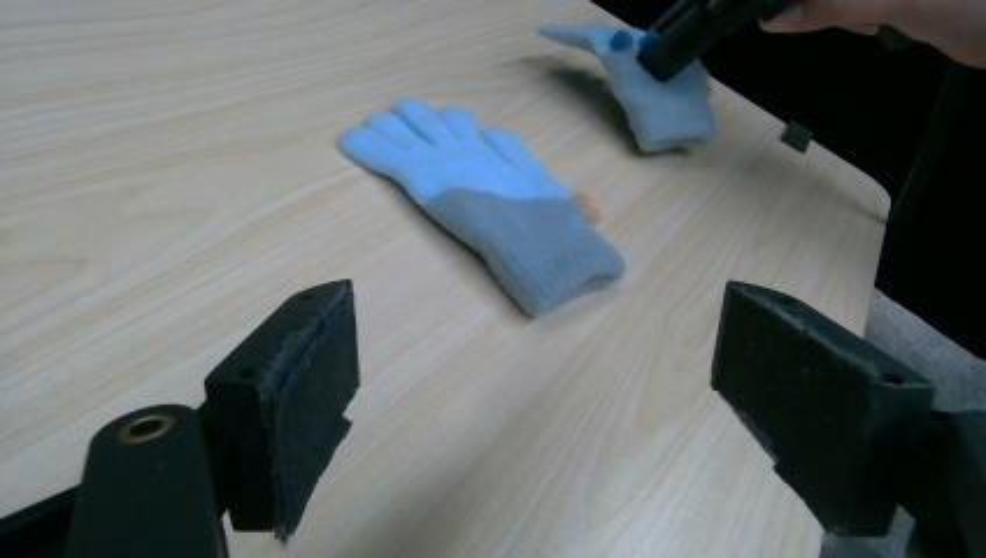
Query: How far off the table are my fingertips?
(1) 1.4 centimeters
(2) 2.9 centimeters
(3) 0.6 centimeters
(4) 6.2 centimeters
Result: (4) 6.2 centimeters
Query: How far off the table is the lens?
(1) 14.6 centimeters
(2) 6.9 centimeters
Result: (1) 14.6 centimeters
